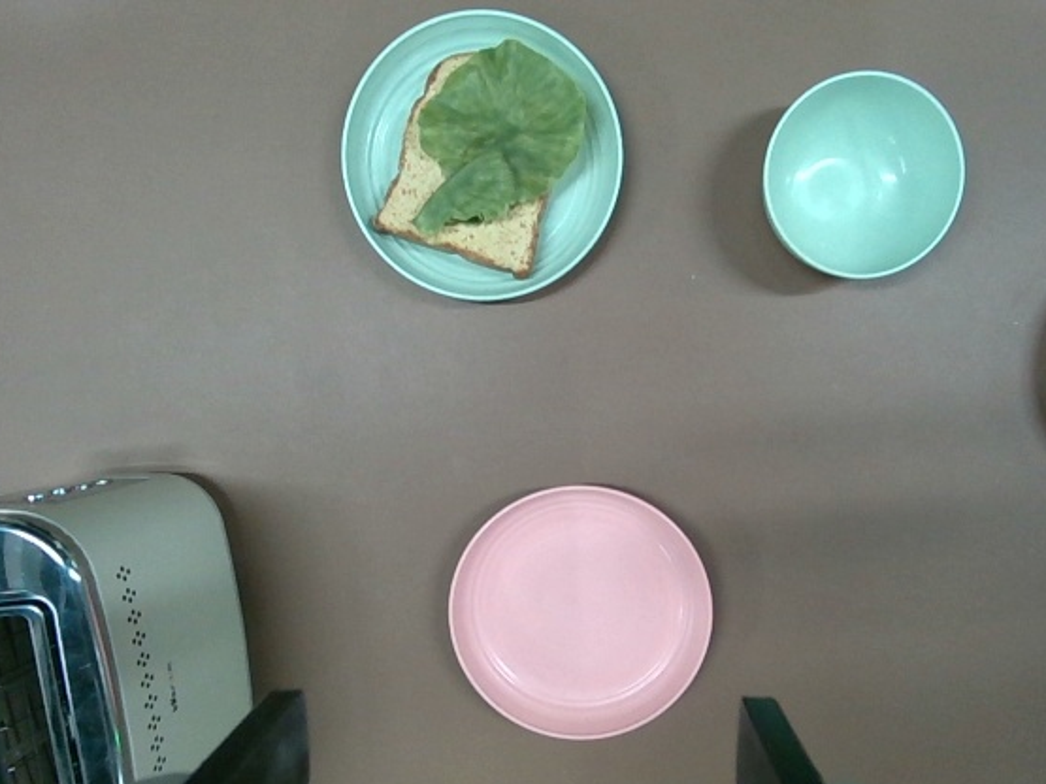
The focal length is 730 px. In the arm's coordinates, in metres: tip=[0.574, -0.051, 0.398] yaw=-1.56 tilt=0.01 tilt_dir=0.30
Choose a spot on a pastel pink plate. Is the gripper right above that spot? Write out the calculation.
Pastel pink plate: pixel (579, 609)
Spot straight below the gripper: (558, 503)
Error right in the picture ~ 0.015 m
Error up in the picture ~ -0.085 m
Picture right, in the arm's axes = (cos(yaw), sin(yaw)) = (cos(-1.56), sin(-1.56)) = (0.011, -1.000)
Picture up, in the arm's axes = (-sin(yaw), cos(yaw)) = (1.000, 0.011)
Move = error right * picture right + error up * picture up = 0.015 * (0.011, -1.000) + (-0.085) * (1.000, 0.011) = (-0.085, -0.016) m
Target = tip + move = (0.574, -0.051) + (-0.085, -0.016) = (0.489, -0.067) m
Length of the move = sqrt((-0.085)**2 + (-0.016)**2) = 0.086 m
Lined up (within 0.02 m)? 0.086 >= 0.02, so no
